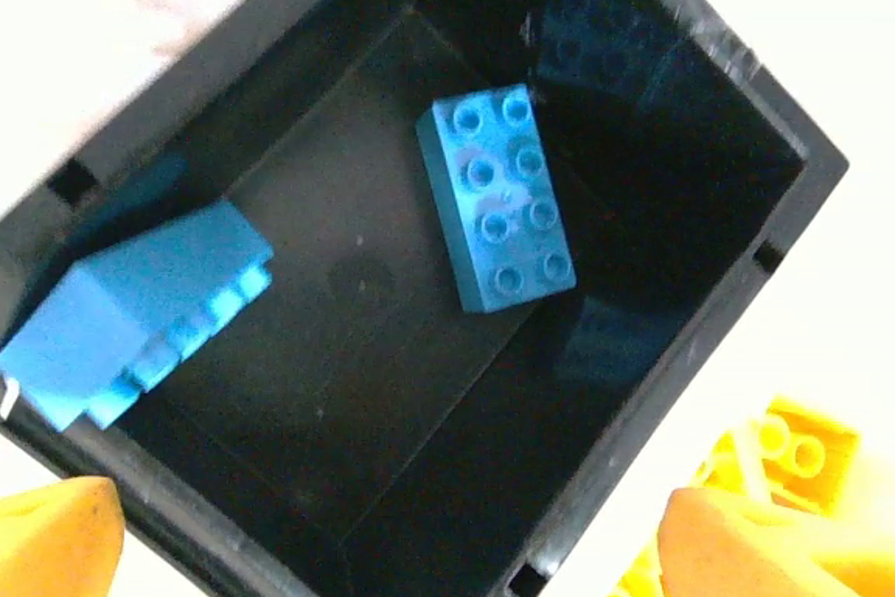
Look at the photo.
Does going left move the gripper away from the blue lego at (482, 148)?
yes
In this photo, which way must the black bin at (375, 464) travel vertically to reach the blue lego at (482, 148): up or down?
up
